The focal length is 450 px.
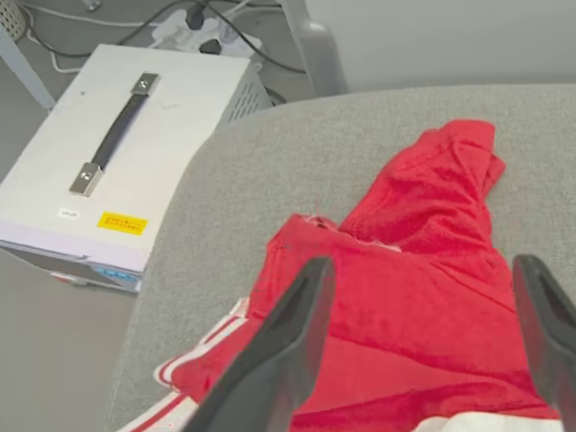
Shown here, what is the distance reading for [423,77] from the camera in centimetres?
58.1

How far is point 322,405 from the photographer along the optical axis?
0.590ft

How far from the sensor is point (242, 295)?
28.0 centimetres

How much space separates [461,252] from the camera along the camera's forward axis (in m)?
0.21

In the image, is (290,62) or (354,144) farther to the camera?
(290,62)

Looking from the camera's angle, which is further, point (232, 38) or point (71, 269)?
point (232, 38)

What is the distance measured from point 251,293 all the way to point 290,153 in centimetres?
10.8

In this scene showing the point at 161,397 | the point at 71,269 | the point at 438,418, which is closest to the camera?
the point at 438,418

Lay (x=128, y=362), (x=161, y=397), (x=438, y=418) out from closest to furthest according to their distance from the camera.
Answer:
(x=438, y=418) → (x=161, y=397) → (x=128, y=362)

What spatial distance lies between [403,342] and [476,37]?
451 millimetres

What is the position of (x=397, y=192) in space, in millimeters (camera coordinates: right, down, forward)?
(62, -14, 254)

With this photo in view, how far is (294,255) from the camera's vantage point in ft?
0.80

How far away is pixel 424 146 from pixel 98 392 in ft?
2.05

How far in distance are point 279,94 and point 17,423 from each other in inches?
25.04

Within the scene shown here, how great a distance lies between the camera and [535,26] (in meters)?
0.47

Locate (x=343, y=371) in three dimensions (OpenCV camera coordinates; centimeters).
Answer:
(2.2, 6.5, 18.3)

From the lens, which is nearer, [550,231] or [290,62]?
[550,231]

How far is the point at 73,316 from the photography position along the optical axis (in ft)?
2.50

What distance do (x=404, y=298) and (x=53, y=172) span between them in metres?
0.58

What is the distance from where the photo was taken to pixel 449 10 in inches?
19.18

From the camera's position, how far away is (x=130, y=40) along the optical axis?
1048 millimetres

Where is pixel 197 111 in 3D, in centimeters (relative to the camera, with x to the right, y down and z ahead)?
(-11.4, -13.7, 64.4)

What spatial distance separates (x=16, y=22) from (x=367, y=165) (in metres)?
1.11
